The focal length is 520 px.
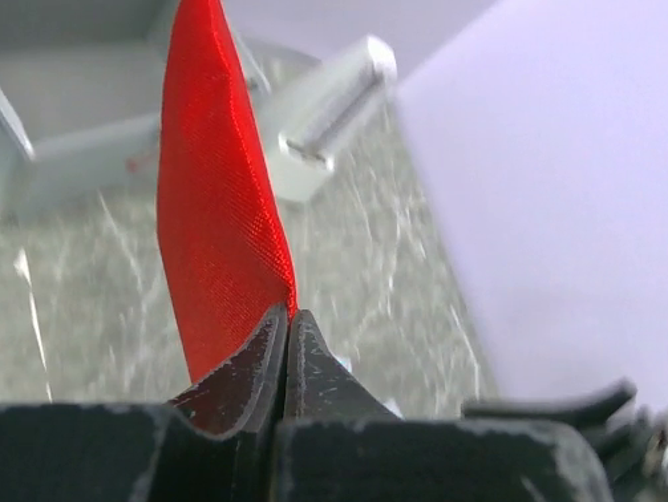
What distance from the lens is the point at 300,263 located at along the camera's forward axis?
61.6 cm

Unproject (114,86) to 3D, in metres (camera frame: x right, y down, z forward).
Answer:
(-0.231, -0.173, 0.538)

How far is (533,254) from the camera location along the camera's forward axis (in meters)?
0.770

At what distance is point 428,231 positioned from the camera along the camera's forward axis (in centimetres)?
82.0

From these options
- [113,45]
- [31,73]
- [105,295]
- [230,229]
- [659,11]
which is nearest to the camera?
[230,229]

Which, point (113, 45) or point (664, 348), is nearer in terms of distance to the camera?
point (113, 45)

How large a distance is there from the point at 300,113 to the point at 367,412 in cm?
51.3

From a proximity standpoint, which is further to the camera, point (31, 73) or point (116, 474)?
point (31, 73)

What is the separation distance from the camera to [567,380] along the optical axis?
2.439 feet

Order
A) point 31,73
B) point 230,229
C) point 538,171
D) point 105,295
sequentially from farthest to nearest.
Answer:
point 538,171
point 31,73
point 105,295
point 230,229

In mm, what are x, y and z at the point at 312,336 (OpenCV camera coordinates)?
(-5, 19, 118)

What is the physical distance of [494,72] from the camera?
31.45 inches

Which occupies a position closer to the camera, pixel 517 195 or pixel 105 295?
pixel 105 295

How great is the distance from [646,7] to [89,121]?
0.667 meters

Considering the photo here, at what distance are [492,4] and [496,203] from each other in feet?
0.981

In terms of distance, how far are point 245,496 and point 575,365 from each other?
2.552 feet

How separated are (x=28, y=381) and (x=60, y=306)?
0.215 feet

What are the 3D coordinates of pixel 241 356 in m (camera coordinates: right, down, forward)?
(-0.019, 0.021, 0.103)

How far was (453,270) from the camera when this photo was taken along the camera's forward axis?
0.826 meters

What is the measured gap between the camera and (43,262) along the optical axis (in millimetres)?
423

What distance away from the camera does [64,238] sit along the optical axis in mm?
443

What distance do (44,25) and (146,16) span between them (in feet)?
0.373

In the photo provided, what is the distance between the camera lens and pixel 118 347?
43.7 cm
